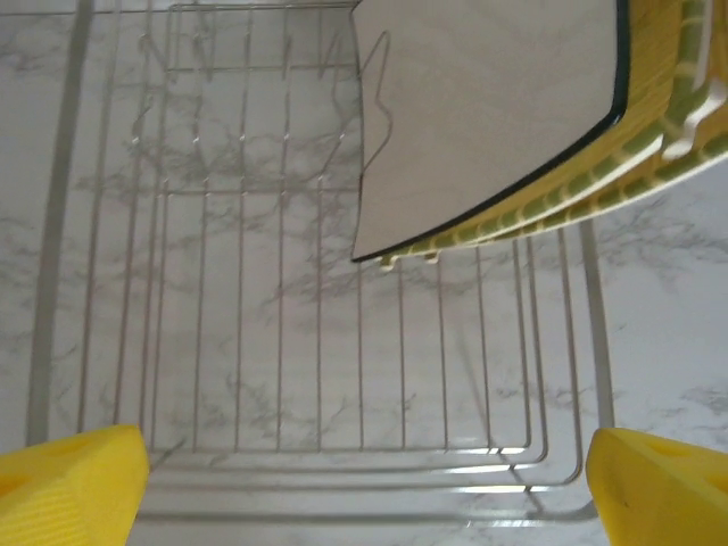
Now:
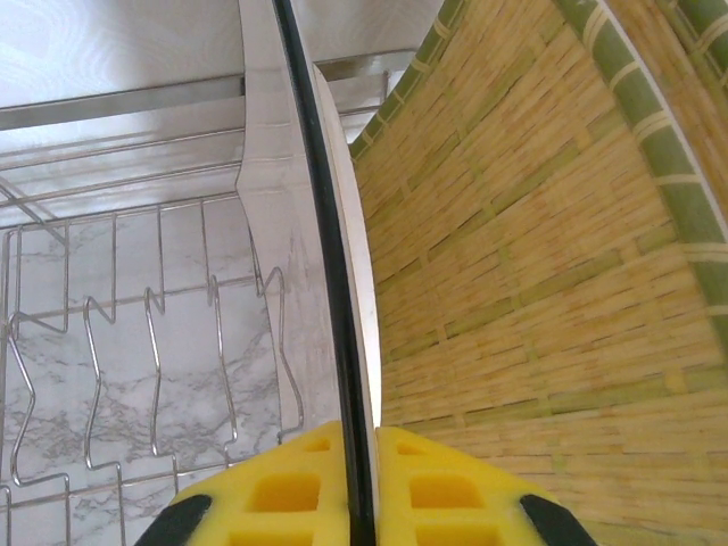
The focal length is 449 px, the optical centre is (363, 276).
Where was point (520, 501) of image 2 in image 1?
on the gripper
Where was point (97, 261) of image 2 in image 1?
[230, 45]
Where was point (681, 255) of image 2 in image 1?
out of view
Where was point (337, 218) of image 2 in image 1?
moved
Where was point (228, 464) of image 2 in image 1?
[314, 205]
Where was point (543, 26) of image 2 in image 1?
out of view
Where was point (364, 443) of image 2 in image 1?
on the gripper
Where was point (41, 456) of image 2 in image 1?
[180, 178]
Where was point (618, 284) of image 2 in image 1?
out of view
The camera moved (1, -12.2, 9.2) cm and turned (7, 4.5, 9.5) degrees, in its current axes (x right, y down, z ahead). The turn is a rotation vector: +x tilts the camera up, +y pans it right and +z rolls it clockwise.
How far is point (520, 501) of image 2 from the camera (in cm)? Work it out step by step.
In image 1: it moves with the camera, so can't triangulate
Depth by eye ≈ 6.2 cm
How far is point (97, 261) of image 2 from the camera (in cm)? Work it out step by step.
In image 1: (230, 45)
Lens distortion: small
Corrected for the turn = (230, 45) rotated by (-7, -4.5, -9.5) degrees = (167, 132)
Disparity in y = 132 − 261 = -129 px
Pixels from centre = 132 − 276 = -144 px
Depth = (focal length × move down − pixels from centre × move ahead) / disparity = (449 × (-12.2) − (-144) × 9.2) / (-129) = (-5477.8 − (-1324.8)) / (-129) = -4153 / (-129) = 32.2 cm
